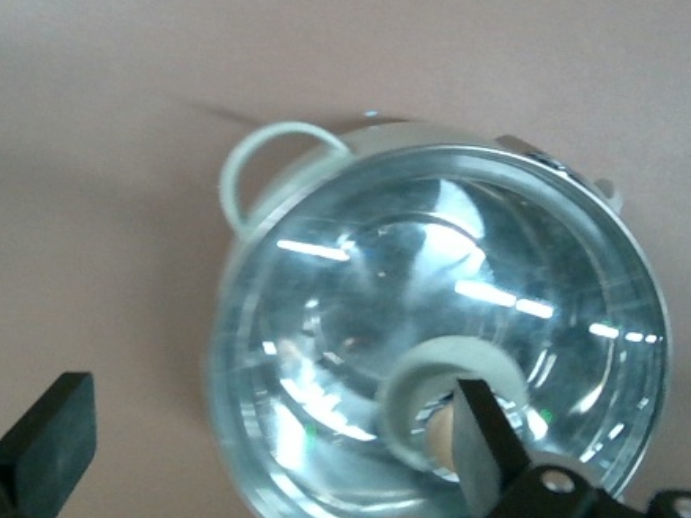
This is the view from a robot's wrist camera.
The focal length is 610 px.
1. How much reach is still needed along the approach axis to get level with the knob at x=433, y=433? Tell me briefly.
8.1 centimetres from the fingertips.
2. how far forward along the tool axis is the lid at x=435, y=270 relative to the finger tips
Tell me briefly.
Around 24.6 centimetres forward.
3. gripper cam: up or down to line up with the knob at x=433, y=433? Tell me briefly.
It's down.
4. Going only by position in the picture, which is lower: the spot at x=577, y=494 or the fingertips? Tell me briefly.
The spot at x=577, y=494 is lower in the picture.
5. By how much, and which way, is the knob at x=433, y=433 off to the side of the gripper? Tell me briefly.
Should be 5.9 centimetres right.
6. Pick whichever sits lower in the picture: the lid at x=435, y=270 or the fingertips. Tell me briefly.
In the picture, the fingertips appear lower than the lid at x=435, y=270.
